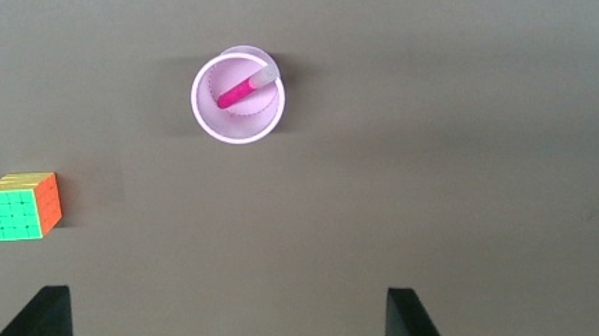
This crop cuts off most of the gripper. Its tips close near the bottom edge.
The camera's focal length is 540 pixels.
> In order to align with the pink marker @ [269, 72], should the arm translate left or right? Reply in plain English.
From what I can see, right.
> what is distance of the pink marker @ [269, 72] to the camera
Reply in plain English.
49.7 cm.
> Give me the fingertip distance to the pink cup @ [251, 119]. Reply in plain English.
My estimate: 42.5 cm.
